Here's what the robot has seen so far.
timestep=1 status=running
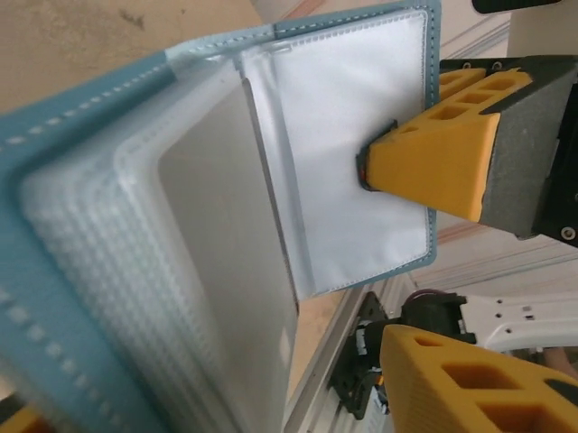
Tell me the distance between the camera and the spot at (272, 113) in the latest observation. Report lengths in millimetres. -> 110 millimeters.
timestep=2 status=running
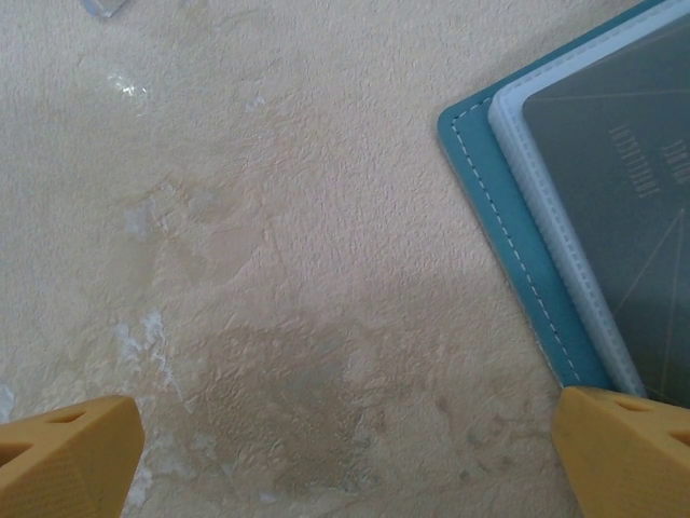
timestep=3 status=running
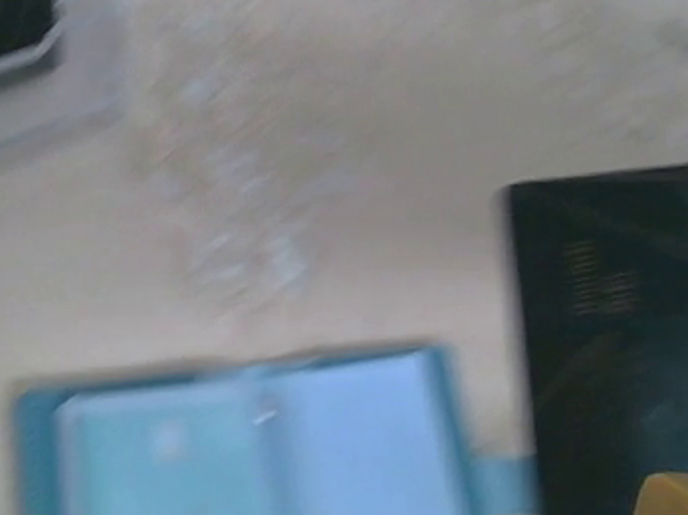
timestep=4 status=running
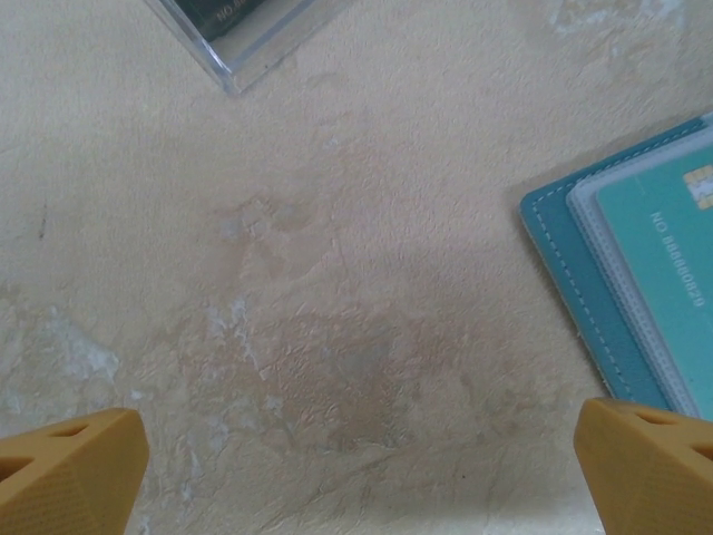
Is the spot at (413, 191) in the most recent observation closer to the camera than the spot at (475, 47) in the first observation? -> Yes.
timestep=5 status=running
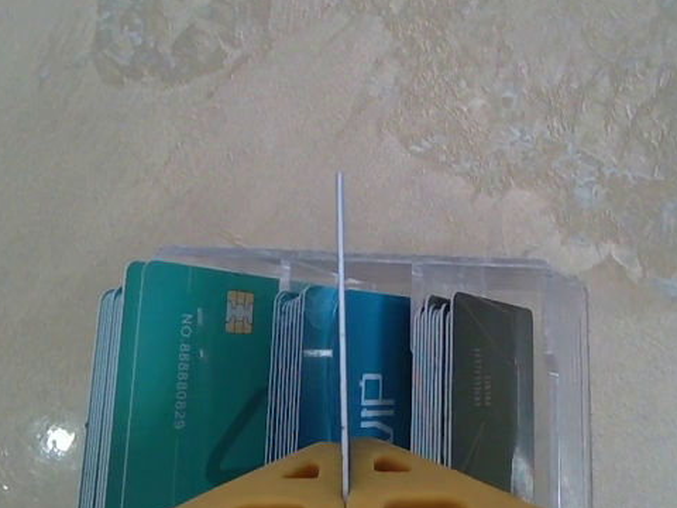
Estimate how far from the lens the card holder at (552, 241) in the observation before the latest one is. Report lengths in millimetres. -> 126 millimeters.
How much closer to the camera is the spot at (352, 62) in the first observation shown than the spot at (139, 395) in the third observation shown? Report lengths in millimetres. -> 125 millimeters.
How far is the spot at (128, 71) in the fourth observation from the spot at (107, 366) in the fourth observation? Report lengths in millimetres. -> 109 millimeters.
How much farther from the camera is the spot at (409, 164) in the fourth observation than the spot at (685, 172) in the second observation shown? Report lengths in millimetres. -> 61 millimeters.
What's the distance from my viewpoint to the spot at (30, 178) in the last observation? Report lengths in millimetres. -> 233 millimeters.
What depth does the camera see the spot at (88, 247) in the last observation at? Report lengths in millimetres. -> 220 millimeters.
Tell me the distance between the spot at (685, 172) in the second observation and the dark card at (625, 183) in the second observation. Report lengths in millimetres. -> 10 millimeters.
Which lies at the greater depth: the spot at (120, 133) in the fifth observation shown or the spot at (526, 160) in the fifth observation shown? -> The spot at (120, 133) in the fifth observation shown.
